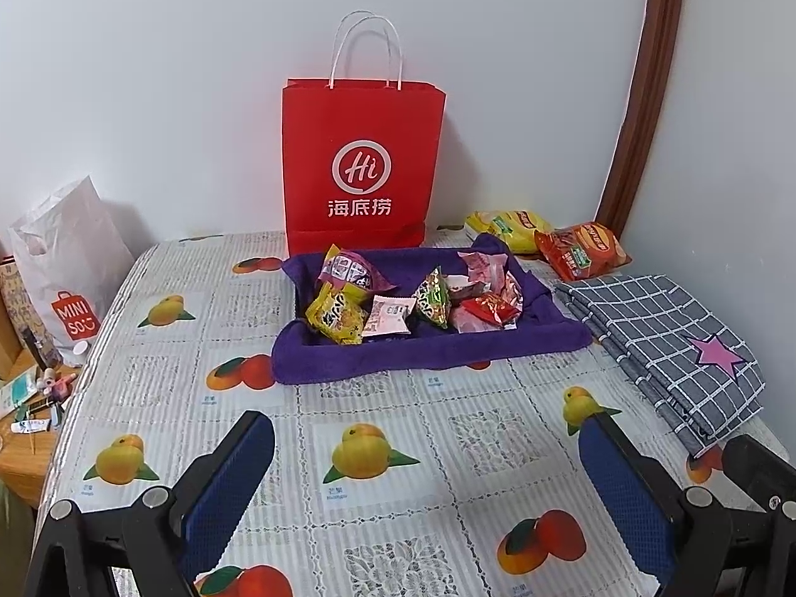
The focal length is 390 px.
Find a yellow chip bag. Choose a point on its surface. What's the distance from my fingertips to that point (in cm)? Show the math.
Where the fingertips would meet: at (426, 408), depth ≈ 13.1 cm
Yellow chip bag: at (337, 317), depth ≈ 41.8 cm
Forward = object depth - fingertip depth = 41.8 - 13.1 = 28.7 cm
Right of the fingertips ≈ -9.9 cm
Down from the fingertips ≈ -2.5 cm
Distance = sqrt(forward^2 + right^2 + down^2) = sqrt(28.7^2 + (-9.9)^2 + (-2.5)^2) = 30.5 cm
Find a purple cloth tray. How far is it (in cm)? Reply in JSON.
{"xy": [306, 357], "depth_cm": 38.0}
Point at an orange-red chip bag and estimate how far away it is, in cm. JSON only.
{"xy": [581, 252], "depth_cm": 63.4}
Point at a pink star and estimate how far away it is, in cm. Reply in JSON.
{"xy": [714, 351], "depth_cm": 46.7}
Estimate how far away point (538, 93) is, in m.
0.63
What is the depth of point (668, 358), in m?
0.44
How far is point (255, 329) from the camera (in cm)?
44.4
